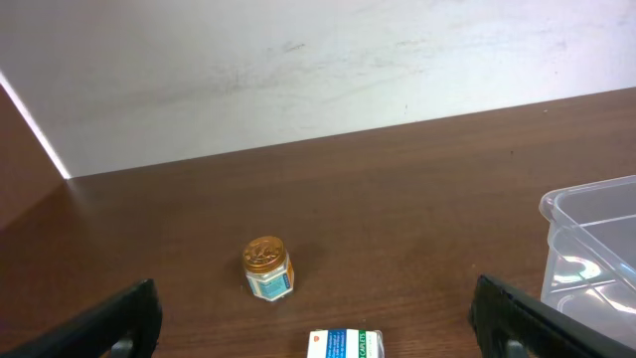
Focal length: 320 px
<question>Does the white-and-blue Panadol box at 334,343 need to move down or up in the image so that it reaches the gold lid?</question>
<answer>up</answer>
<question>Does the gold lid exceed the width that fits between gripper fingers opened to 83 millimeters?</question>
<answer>no</answer>
